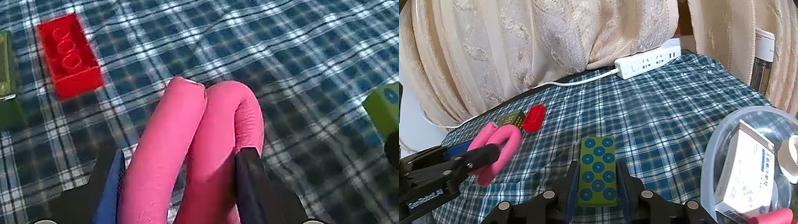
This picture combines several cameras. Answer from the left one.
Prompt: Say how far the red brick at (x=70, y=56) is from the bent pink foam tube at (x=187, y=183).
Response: Approximately 15.6 cm

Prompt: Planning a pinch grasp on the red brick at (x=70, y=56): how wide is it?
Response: Approximately 3.4 cm

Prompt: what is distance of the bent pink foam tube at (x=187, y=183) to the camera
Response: Approximately 11.7 cm

